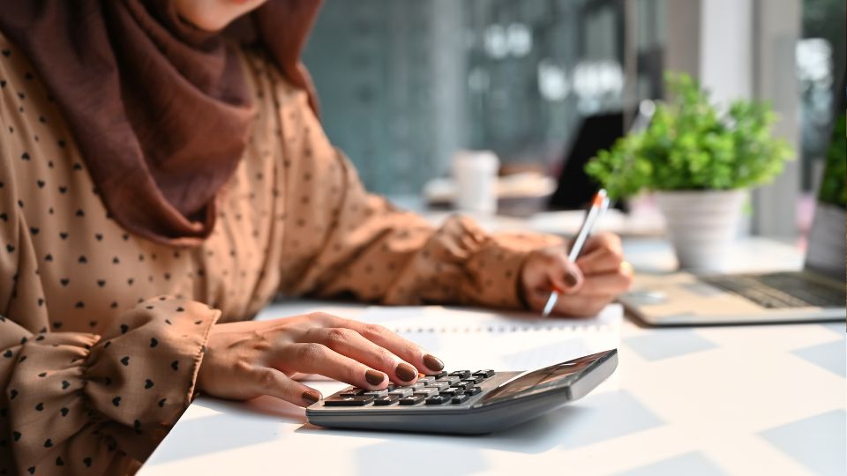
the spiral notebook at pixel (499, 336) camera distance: 94.2cm
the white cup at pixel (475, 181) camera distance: 203.6cm
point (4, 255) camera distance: 92.0cm
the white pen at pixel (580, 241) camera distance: 100.9cm
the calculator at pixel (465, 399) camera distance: 75.5cm
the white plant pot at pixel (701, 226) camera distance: 124.3cm
